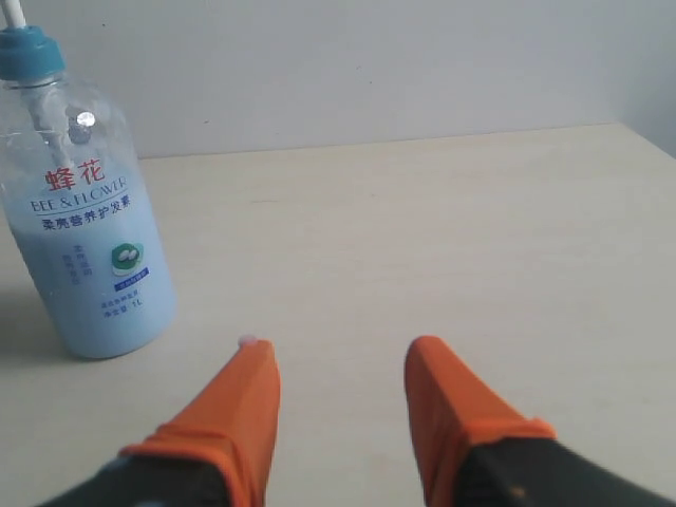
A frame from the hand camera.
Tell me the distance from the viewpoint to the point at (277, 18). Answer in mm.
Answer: 589mm
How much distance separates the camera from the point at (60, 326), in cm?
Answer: 36.4cm
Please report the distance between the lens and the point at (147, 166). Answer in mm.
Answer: 655mm
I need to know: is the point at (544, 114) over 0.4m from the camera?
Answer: Yes
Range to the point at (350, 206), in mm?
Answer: 543mm
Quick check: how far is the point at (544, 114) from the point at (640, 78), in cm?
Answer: 11.9cm
